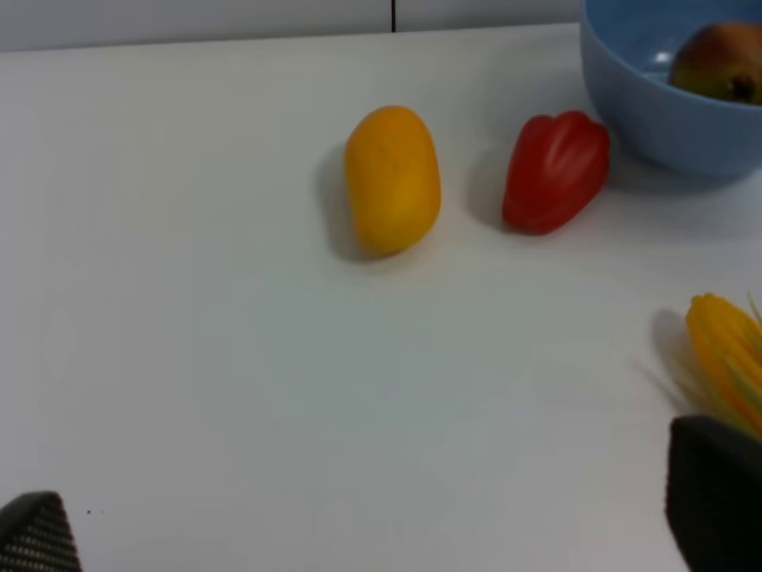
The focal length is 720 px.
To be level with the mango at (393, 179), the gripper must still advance 285 mm.
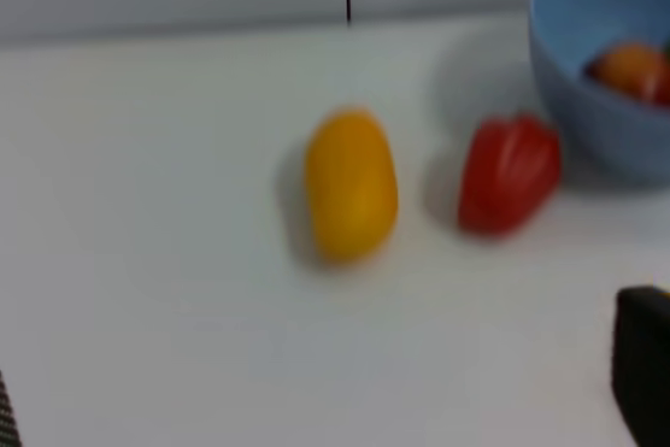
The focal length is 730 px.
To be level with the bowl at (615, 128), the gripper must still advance 291 mm.
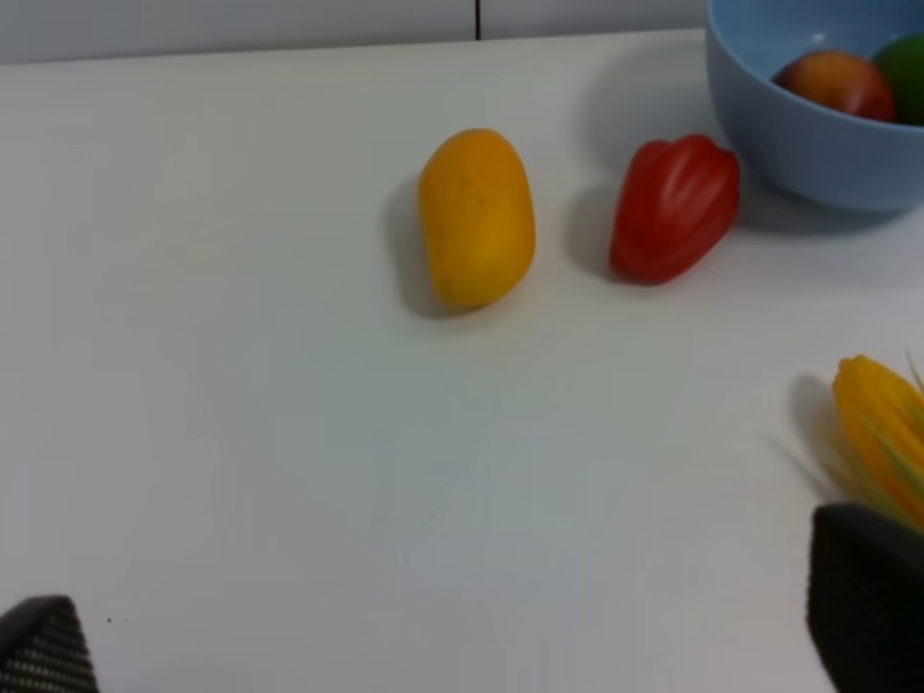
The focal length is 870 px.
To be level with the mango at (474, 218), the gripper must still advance 285 mm.
